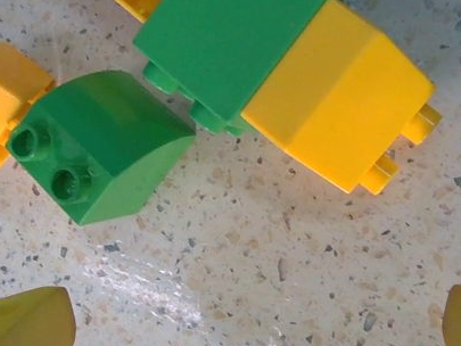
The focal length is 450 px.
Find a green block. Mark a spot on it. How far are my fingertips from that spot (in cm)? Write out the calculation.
Where the fingertips would meet: at (257, 310), depth ≈ 9.3 cm
Green block: at (98, 142), depth ≈ 11.1 cm
Forward = object depth - fingertip depth = 11.1 - 9.3 = 1.8 cm
Right of the fingertips ≈ -3.9 cm
Down from the fingertips ≈ -3.5 cm
Straight-line distance = √(forward² + right² + down²) = √(1.8² + (-3.9)² + (-3.5)²) = 5.5 cm
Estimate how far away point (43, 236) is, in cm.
14.7
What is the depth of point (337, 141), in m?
0.10
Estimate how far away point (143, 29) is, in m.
0.10
